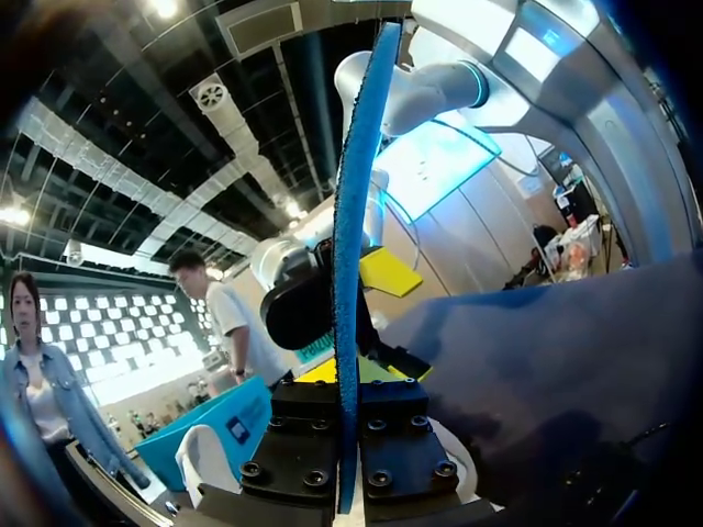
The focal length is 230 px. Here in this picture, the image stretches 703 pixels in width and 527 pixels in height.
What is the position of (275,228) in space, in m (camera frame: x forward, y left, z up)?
(6.667, 2.241, 1.204)

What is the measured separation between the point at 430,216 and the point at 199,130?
4.102 m

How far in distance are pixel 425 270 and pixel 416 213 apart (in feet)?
1.852

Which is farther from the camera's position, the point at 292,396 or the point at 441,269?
the point at 441,269

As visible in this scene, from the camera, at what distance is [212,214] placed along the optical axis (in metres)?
4.920

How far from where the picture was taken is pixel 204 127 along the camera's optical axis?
3011 millimetres

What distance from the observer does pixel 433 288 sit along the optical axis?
2.079m

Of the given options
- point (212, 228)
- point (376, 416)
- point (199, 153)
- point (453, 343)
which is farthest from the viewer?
point (212, 228)

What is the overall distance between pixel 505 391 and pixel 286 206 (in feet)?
22.532

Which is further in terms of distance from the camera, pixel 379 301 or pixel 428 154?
pixel 379 301

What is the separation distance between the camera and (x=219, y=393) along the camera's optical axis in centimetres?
340.8

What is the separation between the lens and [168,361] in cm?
425.9

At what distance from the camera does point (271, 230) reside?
6.629 meters

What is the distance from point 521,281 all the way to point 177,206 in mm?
6009

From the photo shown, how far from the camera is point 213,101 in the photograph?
247.0 cm

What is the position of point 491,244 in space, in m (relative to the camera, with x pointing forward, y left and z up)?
(2.102, -1.483, 0.259)

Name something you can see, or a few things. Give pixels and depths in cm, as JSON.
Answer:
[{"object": "insole", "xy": [352, 243], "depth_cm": 6.2}]

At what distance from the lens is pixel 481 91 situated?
0.338 meters
